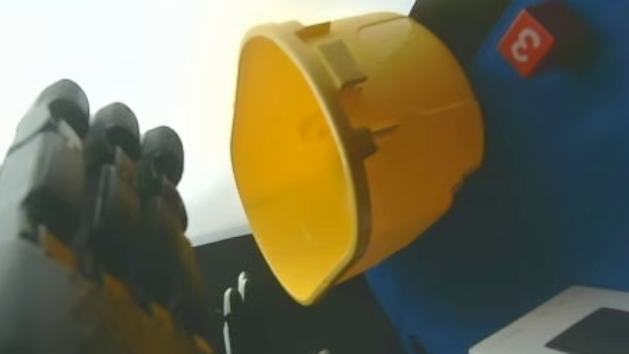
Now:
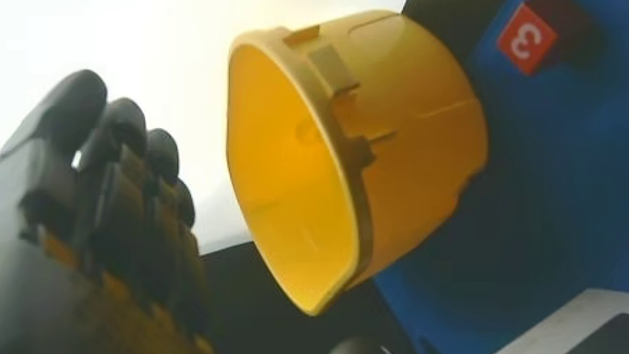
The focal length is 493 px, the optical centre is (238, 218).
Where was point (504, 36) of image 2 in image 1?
[504, 41]
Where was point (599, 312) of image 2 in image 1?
[581, 307]
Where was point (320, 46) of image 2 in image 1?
[330, 41]
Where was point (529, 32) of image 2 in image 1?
[528, 37]
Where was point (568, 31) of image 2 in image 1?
[565, 38]
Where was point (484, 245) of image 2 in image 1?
[476, 244]
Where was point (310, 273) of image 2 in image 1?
[305, 266]
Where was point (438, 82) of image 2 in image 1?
[440, 82]
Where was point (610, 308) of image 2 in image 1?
[592, 303]
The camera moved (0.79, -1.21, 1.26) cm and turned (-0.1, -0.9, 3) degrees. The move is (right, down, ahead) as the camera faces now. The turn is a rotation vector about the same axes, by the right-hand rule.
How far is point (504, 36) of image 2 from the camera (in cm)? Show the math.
Match in image 1: (504, 41)
Lens distortion: too large to triangulate
Depth ~ 26.0 cm
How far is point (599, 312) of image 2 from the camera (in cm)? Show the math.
Match in image 1: (581, 307)
Lens distortion: too large to triangulate
Depth ~ 27.1 cm
